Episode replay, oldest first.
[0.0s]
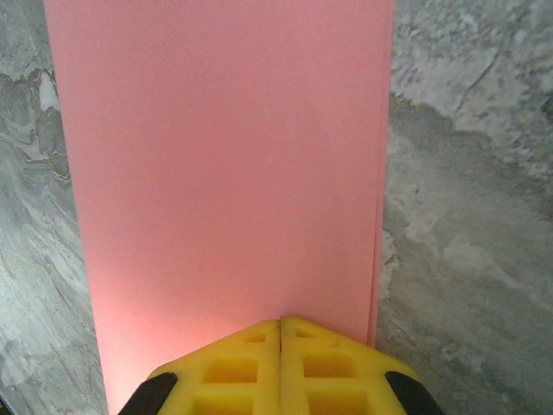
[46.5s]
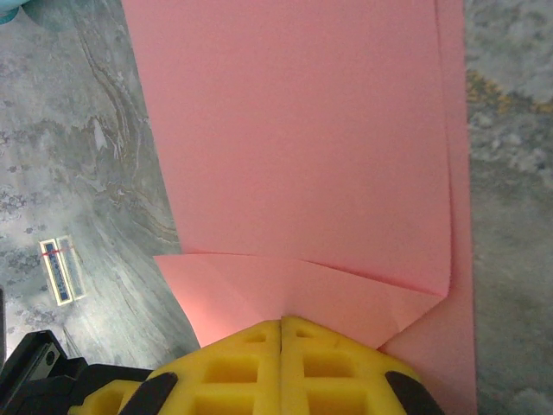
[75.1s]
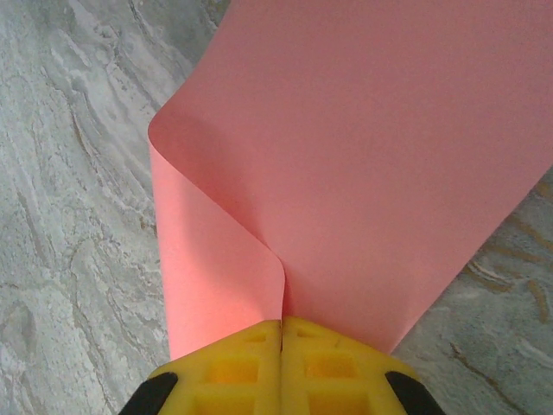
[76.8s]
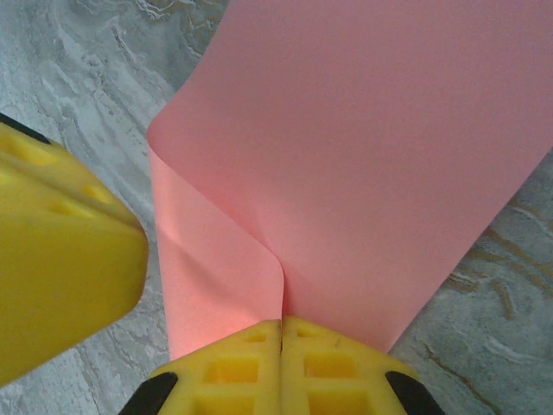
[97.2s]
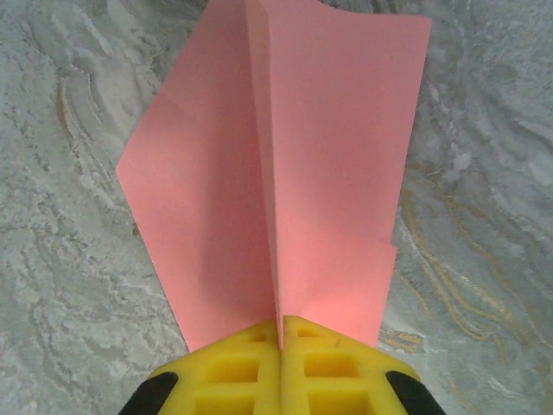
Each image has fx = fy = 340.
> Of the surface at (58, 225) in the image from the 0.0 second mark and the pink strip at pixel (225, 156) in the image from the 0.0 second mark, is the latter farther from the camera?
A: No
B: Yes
A
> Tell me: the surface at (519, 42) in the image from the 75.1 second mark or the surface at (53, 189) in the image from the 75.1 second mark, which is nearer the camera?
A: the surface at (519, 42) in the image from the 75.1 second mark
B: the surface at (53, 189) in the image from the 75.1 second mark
A
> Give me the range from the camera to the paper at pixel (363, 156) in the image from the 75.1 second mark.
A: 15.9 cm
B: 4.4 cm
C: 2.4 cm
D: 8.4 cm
D
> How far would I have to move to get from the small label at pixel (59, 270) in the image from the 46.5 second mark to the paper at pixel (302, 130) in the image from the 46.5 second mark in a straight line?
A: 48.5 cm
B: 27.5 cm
A
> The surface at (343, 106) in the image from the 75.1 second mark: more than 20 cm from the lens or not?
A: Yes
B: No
B
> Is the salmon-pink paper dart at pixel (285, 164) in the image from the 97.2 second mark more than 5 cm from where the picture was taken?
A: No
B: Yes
B
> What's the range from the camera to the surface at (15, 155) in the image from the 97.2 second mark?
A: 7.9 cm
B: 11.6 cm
B
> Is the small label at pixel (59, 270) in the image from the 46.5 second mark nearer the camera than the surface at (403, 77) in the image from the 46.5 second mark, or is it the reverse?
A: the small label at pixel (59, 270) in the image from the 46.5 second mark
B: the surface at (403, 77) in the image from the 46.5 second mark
B
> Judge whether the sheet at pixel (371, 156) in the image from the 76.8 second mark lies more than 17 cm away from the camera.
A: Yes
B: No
B
